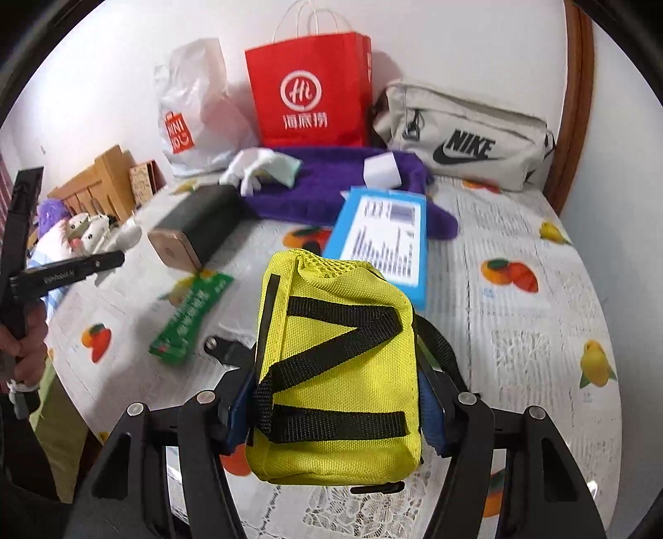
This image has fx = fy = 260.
Q1. The beige Nike bag seen at x=468, y=137 or the fruit-print sheet seen at x=538, y=331, which one's closer?
1: the beige Nike bag
2: the fruit-print sheet
A1. 2: the fruit-print sheet

Q2. camera-to-point x=474, y=186 minus camera-to-point x=281, y=460?
1: 331 mm
2: 723 mm
A2. 1: 331 mm

Q3. Range to point x=408, y=75?
1: 235 mm
2: 698 mm
3: 405 mm
4: 136 mm
A3. 3: 405 mm

Q4. depth check: point x=286, y=111 vs point x=131, y=333, which is farther
1: point x=131, y=333
2: point x=286, y=111
A4. 2: point x=286, y=111

